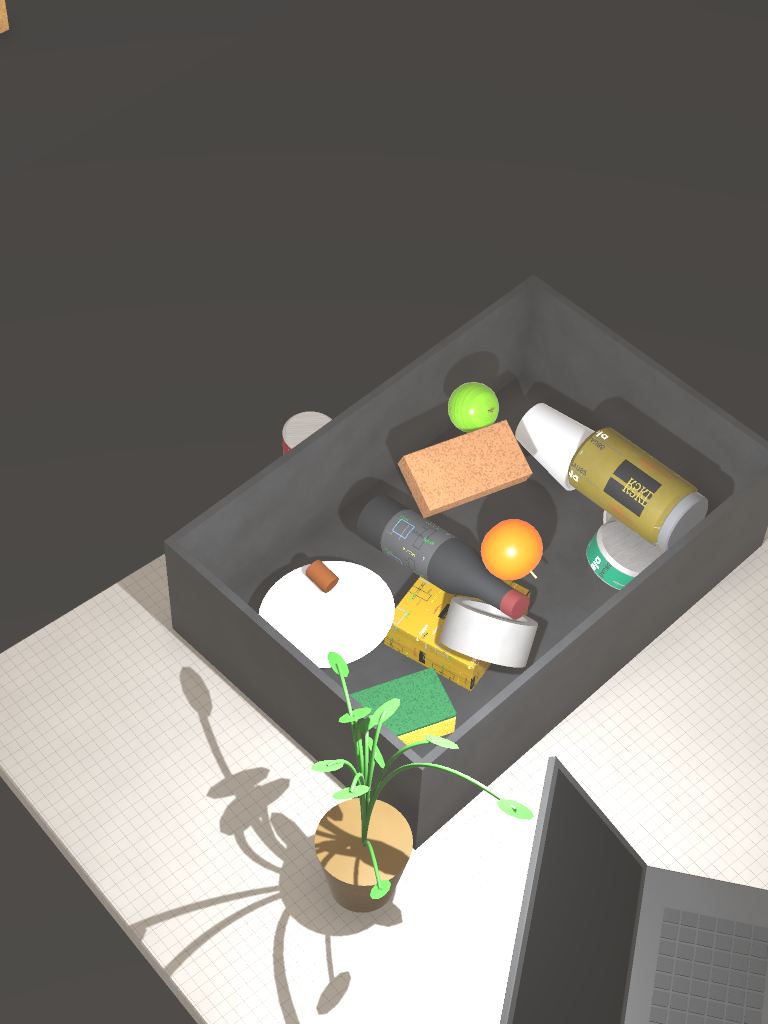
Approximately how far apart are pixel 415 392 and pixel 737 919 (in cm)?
72.5

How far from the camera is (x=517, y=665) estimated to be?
7.037 feet

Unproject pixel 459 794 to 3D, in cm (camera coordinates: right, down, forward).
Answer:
(8.2, 30.5, 211.9)

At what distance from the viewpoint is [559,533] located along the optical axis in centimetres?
238.9

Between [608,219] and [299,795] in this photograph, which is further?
[608,219]

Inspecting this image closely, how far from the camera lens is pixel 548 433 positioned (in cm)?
239.6

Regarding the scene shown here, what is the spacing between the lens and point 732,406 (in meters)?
3.627

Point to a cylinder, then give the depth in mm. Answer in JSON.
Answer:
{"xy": [322, 576], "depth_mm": 2274}

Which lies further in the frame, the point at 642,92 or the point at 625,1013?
the point at 642,92

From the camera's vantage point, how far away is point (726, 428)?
2296 mm

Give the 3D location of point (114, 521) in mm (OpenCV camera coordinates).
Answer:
(-470, 17, 3423)

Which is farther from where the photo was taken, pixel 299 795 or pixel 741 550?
pixel 741 550

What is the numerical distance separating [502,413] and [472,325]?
0.174 metres

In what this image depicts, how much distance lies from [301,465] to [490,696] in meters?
0.343

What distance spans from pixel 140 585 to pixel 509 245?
1743 mm

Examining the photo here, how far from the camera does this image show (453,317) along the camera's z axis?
374.5 centimetres

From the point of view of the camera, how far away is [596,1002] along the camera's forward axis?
195.2cm

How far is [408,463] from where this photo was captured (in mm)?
2259

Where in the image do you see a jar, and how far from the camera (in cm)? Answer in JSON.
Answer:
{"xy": [636, 488], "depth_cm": 224.4}
